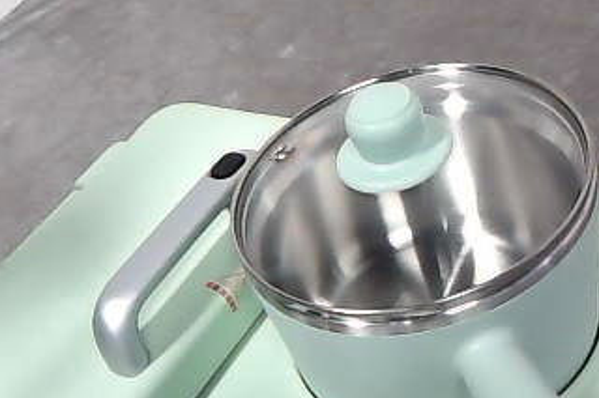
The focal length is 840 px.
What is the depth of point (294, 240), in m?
0.39
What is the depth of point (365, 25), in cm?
73.2
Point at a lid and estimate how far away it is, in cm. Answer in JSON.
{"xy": [427, 189], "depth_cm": 34.6}
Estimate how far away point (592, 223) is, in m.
0.34
